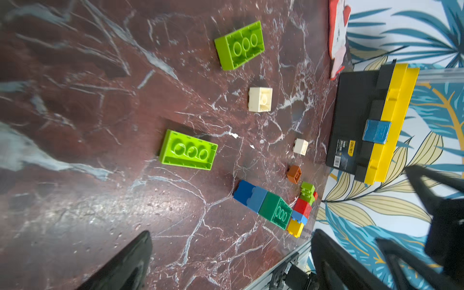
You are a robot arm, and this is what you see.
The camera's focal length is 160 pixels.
Input: Direction in the image for moving the dark green lego brick at (274, 210) to the lime green brick at (186, 151)? Answer up or down.
Output: up
Input: right or left: where does the dark green lego brick at (274, 210) have to go to get to the lime green brick at (186, 151)?
Output: left
Input: Answer right or left: where is the lime green brick at (186, 151) relative to the small cream brick at (260, 95) in the photo?
Output: left
